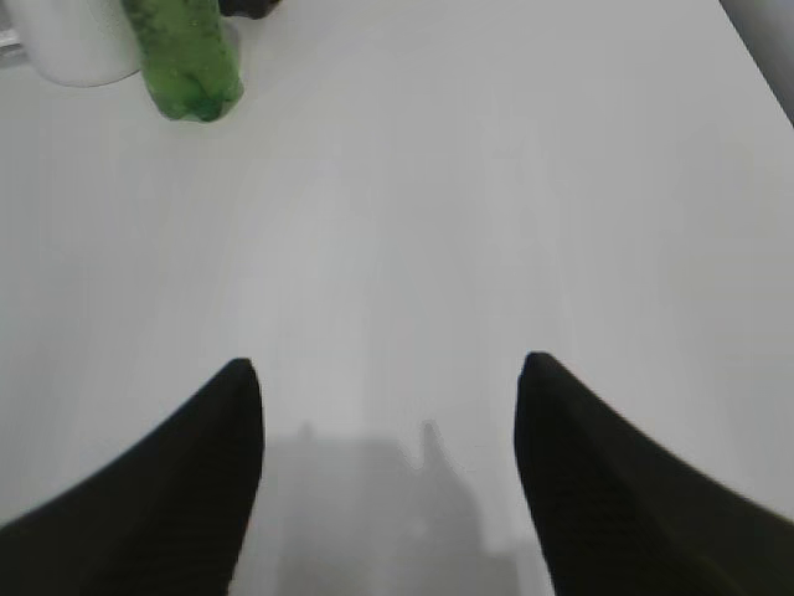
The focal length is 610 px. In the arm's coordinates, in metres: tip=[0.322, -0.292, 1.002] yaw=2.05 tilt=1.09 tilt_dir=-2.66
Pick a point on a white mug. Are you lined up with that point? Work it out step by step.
White mug: at (78, 42)
Where the gripper would land if it went straight down: (394, 584)
Gap right in the image ≈ -0.202 m
Gap up in the image ≈ 0.319 m
Image right, in the arm's axes = (cos(yaw), sin(yaw)) = (cos(2.05), sin(2.05)) = (-0.461, 0.887)
Image up, in the arm's axes = (-sin(yaw), cos(yaw)) = (-0.887, -0.461)
Move = gap right * image right + gap up * image up = -0.202 * (-0.461, 0.887) + 0.319 * (-0.887, -0.461) = (-0.190, -0.326) m
Goal = tip + move = (0.322, -0.292) + (-0.190, -0.326) = (0.132, -0.618) m
Length of the move = sqrt((-0.190)^2 + (-0.326)^2) = 0.377 m
Lined up (within 0.02 m)? 0.377 >= 0.02, so no
